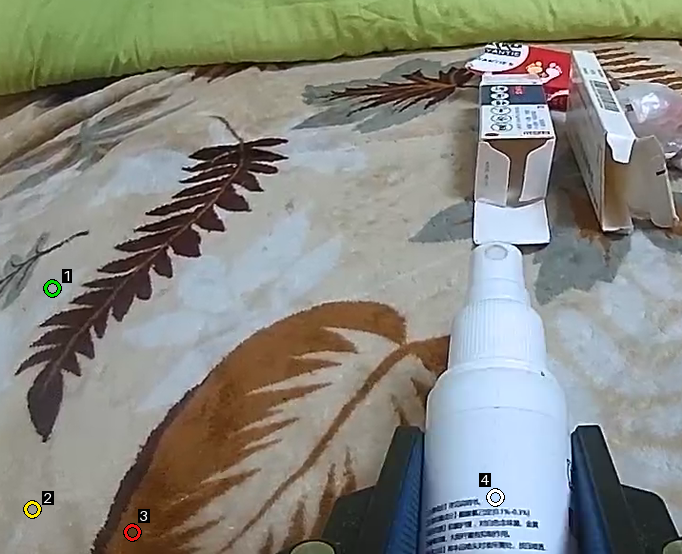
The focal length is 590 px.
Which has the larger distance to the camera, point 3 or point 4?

point 3

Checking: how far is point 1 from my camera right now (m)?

about 0.266 metres

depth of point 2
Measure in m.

about 0.163 metres

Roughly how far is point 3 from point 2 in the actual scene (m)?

about 0.041 metres

